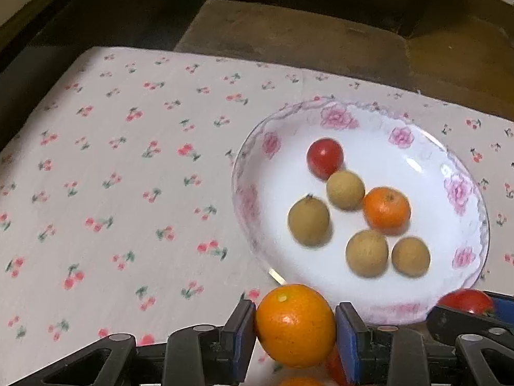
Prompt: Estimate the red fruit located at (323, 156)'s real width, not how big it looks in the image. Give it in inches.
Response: 1.1 in

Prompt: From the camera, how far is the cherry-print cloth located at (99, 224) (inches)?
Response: 9.5 in

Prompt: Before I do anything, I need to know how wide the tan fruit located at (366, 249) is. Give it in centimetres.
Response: 2.7 cm

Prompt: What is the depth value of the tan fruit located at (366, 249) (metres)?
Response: 0.238 m

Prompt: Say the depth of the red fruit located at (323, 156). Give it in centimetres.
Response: 27.6 cm

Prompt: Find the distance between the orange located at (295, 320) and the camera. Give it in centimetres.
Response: 14.1 cm

